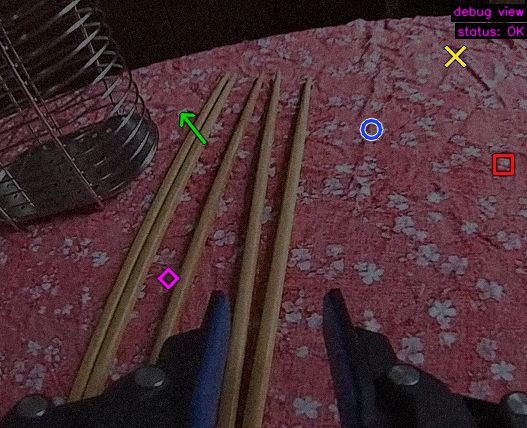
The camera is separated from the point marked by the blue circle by 23.5cm.
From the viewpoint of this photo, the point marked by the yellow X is 28.1cm away.
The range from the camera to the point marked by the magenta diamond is 19.3cm.
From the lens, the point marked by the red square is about 19.8cm away.
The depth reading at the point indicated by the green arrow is 28.2cm.
